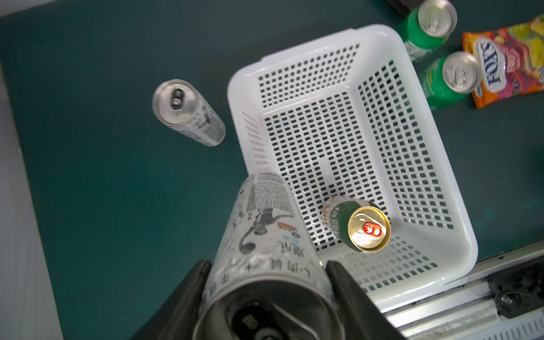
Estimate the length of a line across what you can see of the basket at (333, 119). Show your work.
Physical size ≈ 35.7 cm
Edges: (303, 43), (398, 305)
Apparent size = sqrt((398 - 303)^2 + (305 - 43)^2) = 279 px
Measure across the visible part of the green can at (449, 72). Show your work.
Physical size ≈ 5.8 cm
Edges: (443, 57), (460, 100)
Apparent size = sqrt((460 - 443)^2 + (100 - 57)^2) = 46 px
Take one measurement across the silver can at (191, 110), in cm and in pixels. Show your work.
Physical size ≈ 5.1 cm
Edges: (176, 130), (203, 97)
Apparent size = sqrt((203 - 176)^2 + (130 - 97)^2) = 43 px
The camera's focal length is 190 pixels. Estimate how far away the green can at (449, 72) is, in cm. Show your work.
Depth = focal length * physical size / apparent size = 190 * 5.8 / 46 = 24.0 cm
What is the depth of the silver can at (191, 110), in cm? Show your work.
Depth = focal length * physical size / apparent size = 190 * 5.1 / 43 = 22.5 cm
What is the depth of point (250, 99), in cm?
30.4
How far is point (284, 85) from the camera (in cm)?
30.7
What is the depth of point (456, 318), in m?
0.34
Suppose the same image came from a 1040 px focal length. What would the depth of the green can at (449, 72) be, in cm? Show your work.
Depth = focal length * physical size / apparent size = 1040 * 5.8 / 46 = 131.1 cm
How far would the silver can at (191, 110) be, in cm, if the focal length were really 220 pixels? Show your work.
Depth = focal length * physical size / apparent size = 220 * 5.1 / 43 = 26.1 cm
